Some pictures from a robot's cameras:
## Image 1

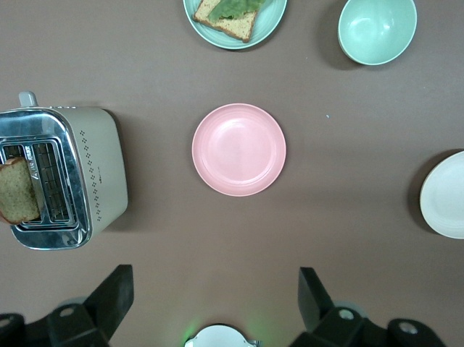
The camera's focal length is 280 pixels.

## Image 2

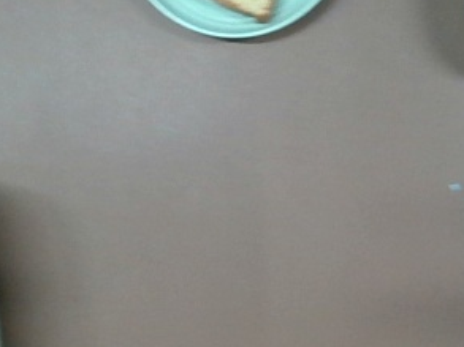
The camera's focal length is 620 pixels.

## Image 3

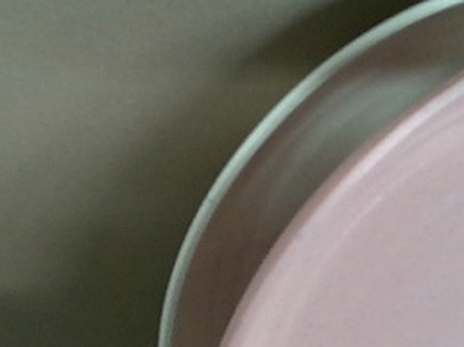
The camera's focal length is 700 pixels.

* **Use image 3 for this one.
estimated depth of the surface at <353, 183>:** 14cm
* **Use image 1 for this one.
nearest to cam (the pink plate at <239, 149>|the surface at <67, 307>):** The surface at <67, 307>
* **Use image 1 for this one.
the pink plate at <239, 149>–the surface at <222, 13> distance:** 27cm
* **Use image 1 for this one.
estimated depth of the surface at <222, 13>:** 53cm
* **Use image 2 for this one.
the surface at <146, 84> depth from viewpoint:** 58cm
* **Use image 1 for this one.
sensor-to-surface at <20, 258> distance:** 71cm
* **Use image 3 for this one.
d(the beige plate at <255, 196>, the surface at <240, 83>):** 3cm
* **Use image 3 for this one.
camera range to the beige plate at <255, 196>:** 18cm
